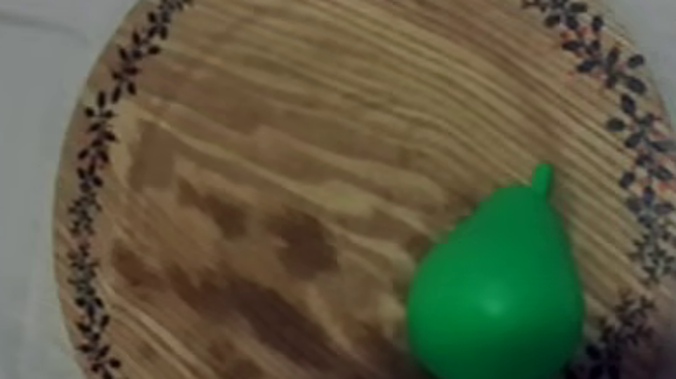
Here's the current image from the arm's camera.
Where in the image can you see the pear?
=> column 494, row 301
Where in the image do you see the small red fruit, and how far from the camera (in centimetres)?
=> I don't see any small red fruit in this image.
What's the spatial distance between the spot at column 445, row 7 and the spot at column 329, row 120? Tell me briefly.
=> 7.8 centimetres or so.
